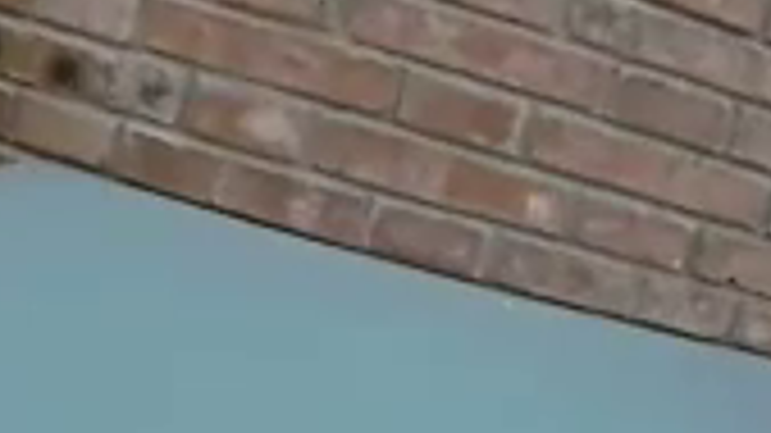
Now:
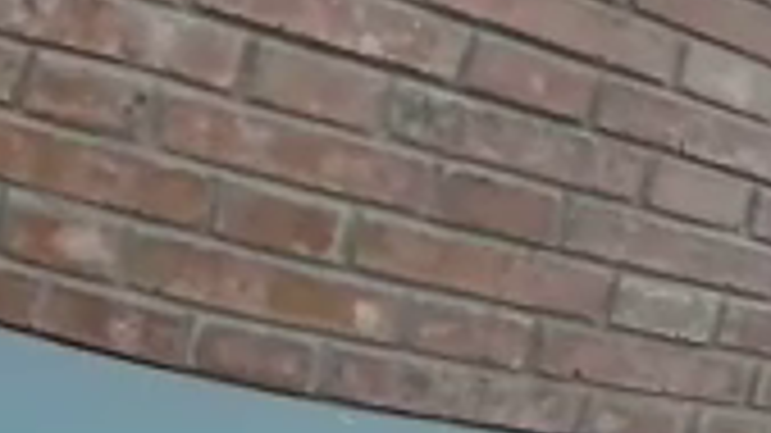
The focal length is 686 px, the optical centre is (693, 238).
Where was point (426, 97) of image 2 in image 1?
[606, 2]
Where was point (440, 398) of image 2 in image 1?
[602, 293]
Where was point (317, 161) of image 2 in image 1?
[500, 57]
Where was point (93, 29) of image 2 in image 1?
out of view
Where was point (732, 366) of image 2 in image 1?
out of view
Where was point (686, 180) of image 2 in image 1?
out of view
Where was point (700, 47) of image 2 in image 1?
out of view
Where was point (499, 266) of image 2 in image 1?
[667, 169]
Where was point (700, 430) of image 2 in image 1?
out of view
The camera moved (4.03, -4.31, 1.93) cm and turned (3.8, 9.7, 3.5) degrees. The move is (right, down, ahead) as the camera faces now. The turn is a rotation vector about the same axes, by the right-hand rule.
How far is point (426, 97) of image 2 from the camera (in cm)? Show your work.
In image 1: (606, 2)
Lens distortion: too large to triangulate
Depth by eye ≈ 55.6 cm
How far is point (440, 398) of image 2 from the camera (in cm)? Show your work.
In image 1: (602, 293)
Lens distortion: too large to triangulate
Depth by eye ≈ 59.3 cm
